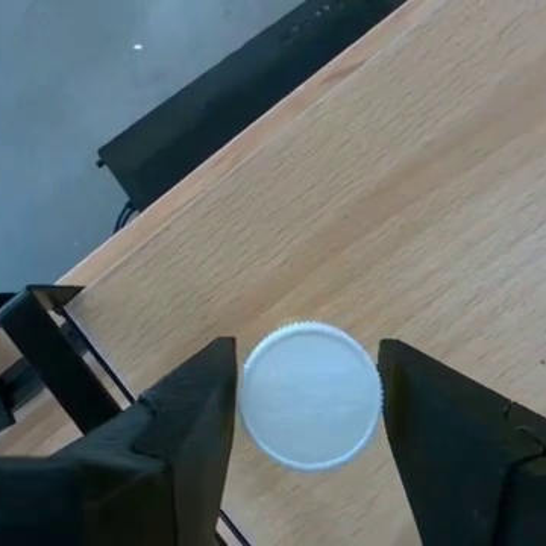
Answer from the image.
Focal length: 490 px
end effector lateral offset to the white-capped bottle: left 0.1 inches
